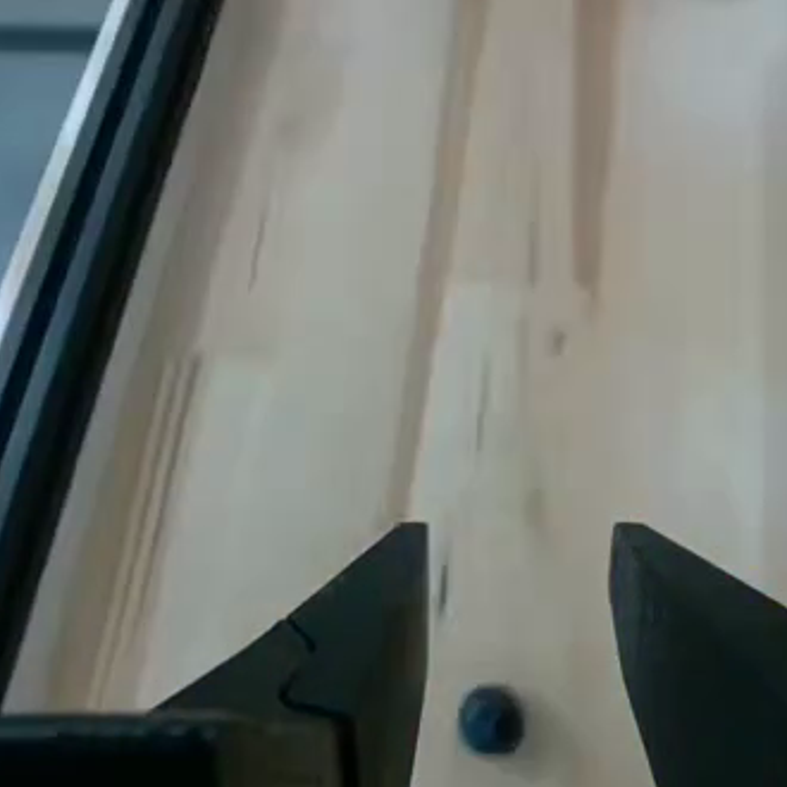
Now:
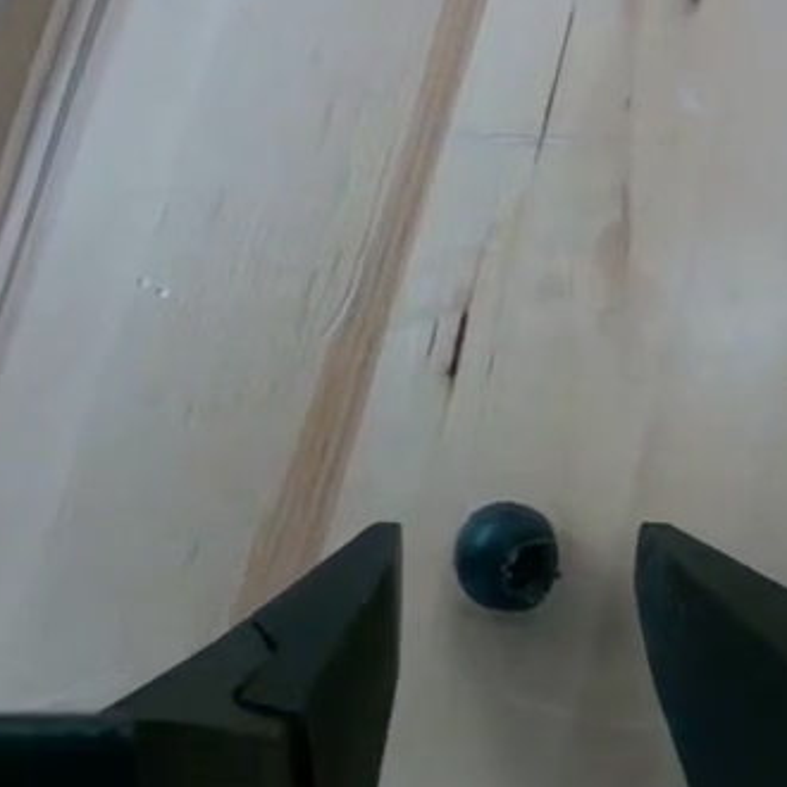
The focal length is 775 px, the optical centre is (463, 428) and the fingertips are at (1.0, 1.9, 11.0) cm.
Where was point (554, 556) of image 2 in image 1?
[520, 713]
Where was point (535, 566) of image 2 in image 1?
[510, 726]
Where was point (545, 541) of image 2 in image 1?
[514, 711]
